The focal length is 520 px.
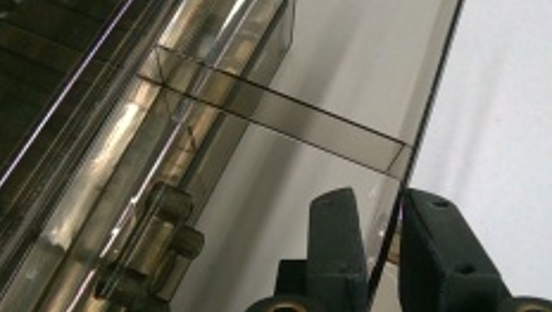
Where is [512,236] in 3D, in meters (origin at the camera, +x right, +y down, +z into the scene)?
(0.101, 0.034, 0.208)

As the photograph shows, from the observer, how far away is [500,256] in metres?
0.204

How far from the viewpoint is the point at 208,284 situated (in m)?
0.194

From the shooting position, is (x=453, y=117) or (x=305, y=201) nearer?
(x=305, y=201)

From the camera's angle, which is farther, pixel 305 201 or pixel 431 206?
pixel 305 201

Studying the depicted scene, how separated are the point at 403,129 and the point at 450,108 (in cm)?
2.8

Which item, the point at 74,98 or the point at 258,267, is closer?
the point at 74,98

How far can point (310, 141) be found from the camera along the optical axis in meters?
0.221

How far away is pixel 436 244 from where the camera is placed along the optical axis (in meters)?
0.081

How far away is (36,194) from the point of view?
3.41 inches

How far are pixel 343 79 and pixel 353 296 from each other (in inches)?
6.68

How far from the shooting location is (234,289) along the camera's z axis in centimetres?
19.4

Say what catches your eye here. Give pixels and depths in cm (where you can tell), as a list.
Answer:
- bar handle (148, 260)
- box (358, 79): 23.7 cm

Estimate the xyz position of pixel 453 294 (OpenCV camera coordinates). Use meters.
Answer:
(0.026, 0.020, 0.073)

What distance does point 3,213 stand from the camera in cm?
9.2

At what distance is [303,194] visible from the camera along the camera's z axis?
0.212m

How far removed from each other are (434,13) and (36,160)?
0.715 feet
